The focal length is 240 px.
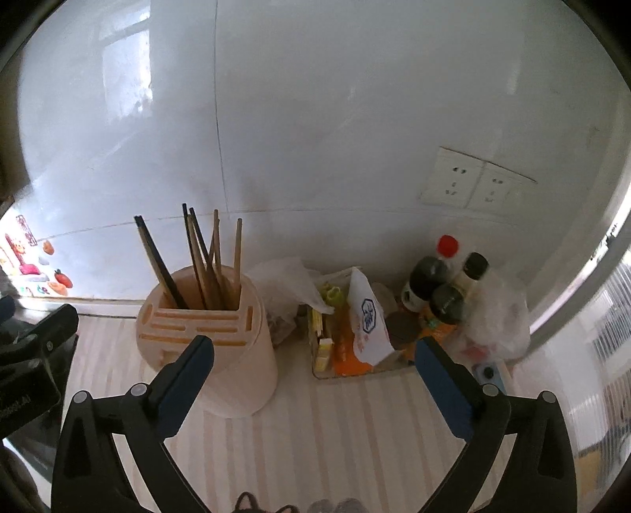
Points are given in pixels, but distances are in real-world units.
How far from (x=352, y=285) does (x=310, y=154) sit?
19.3 cm

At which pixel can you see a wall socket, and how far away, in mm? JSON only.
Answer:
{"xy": [468, 182], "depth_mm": 315}

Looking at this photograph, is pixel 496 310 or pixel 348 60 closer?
pixel 348 60

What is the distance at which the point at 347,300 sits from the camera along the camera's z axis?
14.81 inches

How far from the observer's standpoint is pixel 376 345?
30.1 cm

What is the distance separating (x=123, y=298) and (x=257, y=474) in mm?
448

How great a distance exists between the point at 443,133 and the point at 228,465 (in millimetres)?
591

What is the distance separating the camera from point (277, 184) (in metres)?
0.31

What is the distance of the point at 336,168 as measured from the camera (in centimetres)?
29.8

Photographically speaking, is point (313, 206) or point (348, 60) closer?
point (348, 60)

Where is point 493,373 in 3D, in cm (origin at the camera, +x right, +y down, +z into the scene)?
(39.1, 22.9, 39.6)

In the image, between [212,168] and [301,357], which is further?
[301,357]

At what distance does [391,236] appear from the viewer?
1.293ft

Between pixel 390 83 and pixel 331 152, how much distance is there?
0.390 feet

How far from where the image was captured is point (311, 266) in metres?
0.42

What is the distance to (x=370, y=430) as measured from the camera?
1.132 ft

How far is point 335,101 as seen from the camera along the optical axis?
0.763 feet

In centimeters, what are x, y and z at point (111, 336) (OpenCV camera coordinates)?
(-42.8, 14.0, 36.5)
